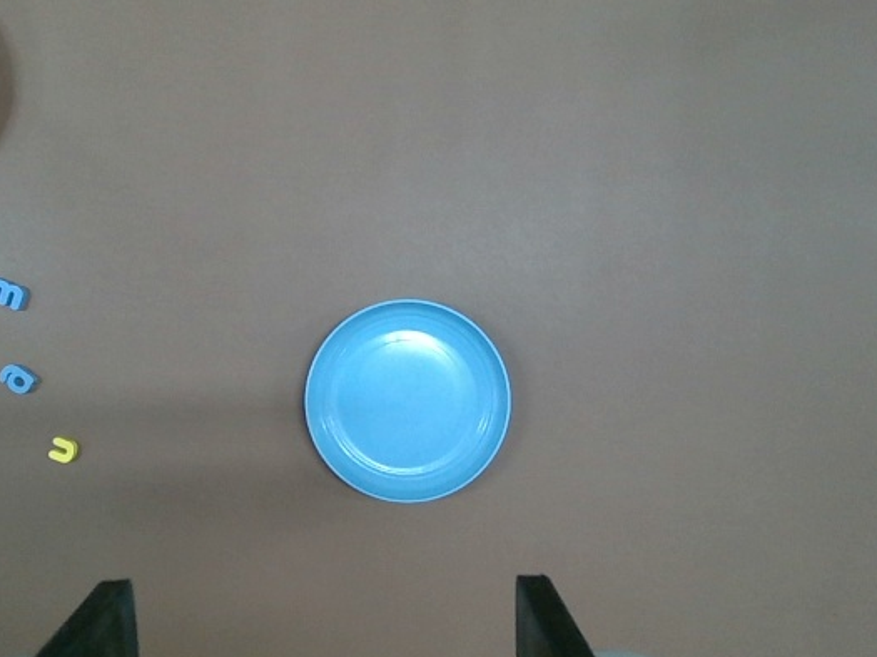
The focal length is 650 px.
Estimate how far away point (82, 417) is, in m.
0.655
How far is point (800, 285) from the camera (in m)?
0.626
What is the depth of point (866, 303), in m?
0.625
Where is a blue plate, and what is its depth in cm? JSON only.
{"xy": [408, 388], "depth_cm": 63.9}
